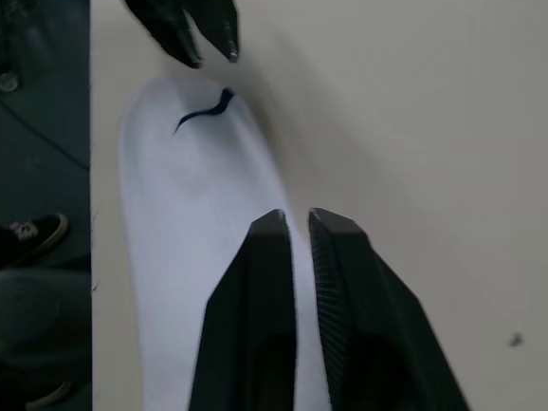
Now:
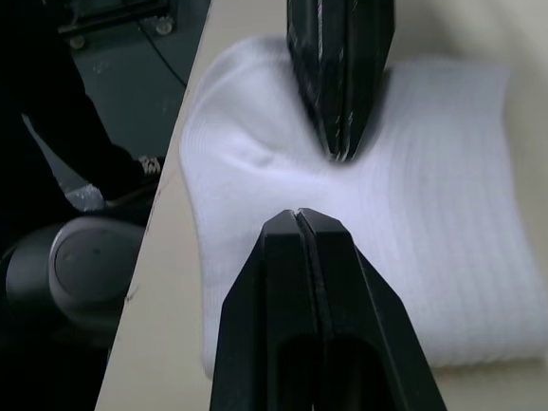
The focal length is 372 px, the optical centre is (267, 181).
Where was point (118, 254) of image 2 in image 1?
[39, 295]
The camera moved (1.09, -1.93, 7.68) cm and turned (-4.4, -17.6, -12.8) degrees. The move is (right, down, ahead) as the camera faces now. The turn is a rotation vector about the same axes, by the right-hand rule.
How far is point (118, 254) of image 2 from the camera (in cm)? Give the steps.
Same point in image 1: (39, 295)
Lens distortion: small
Without the rotation = (39, 295) rotated by (4.4, 17.6, 12.8) degrees = (163, 218)
Disparity in x = 163 − 118 = 45 px
Pixels from centre = 163 − 267 = -104 px
Depth = (focal length × move right − pixels from centre × move ahead) / disparity = (372 × 1.09 − (-104) × 7.68) / 45 = (405.48 − (-798.72)) / 45 = 1204.2 / 45 = 26.8 cm
